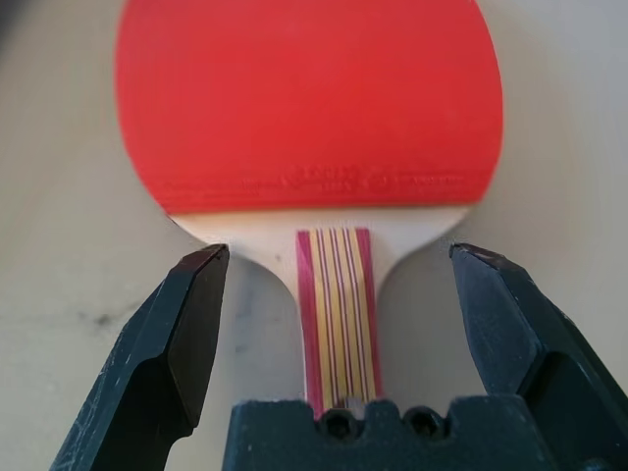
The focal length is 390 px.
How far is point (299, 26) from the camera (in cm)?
13.3
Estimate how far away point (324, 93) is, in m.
0.130
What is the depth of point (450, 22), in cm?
13.4
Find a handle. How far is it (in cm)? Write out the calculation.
Position in the image: (340, 294)
Edge pixels: (302, 323), (375, 317)
Span in the image = sqrt((375 - 302)^2 + (323 - 317)^2) = 73 px
True span ≈ 2.2 cm
Depth = focal length * true span / span in the image = 390 * 2.2 / 73 = 11.8 cm
